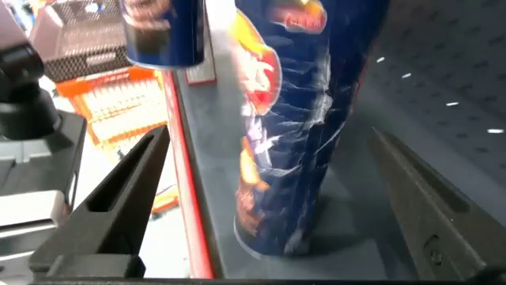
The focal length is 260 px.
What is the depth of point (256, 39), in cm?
10.4
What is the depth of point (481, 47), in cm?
25.8
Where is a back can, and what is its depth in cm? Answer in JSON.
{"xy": [162, 22], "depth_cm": 19.0}
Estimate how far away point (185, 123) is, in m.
0.37
